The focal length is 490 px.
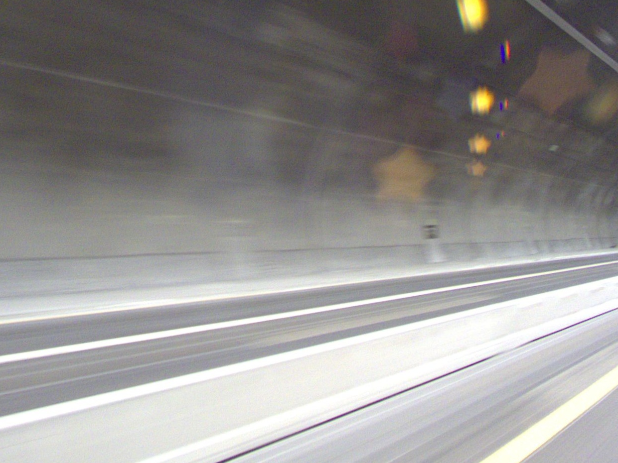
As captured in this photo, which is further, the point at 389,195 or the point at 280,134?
the point at 389,195

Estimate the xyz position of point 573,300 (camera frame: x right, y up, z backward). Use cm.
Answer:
(394, -100, -814)

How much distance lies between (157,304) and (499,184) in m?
18.9

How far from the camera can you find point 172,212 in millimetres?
11201

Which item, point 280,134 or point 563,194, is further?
point 563,194

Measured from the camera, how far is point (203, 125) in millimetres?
11260

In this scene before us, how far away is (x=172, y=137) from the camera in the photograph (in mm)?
10799

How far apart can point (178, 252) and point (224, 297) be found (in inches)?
73.6

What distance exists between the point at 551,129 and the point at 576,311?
1756 cm

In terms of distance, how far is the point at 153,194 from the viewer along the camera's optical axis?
10.8 metres

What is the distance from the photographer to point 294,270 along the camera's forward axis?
1394cm

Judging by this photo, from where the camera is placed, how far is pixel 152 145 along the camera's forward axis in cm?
1051

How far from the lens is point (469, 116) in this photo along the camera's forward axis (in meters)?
18.6

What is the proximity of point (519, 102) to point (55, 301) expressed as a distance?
1794 centimetres

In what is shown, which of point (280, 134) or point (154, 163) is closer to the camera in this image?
point (154, 163)

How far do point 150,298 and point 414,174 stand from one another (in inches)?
473

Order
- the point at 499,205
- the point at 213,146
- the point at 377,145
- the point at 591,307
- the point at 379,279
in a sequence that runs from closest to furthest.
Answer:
1. the point at 591,307
2. the point at 213,146
3. the point at 379,279
4. the point at 377,145
5. the point at 499,205

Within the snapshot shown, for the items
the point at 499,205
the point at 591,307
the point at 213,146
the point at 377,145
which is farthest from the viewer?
the point at 499,205

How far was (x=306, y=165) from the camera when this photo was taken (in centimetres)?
1429

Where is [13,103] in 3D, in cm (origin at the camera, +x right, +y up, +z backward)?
(-526, 221, -817)

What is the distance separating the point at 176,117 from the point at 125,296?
3973 mm

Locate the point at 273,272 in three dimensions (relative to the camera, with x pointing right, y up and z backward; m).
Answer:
(-0.99, -1.06, -13.28)

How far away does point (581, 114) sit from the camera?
2408 centimetres
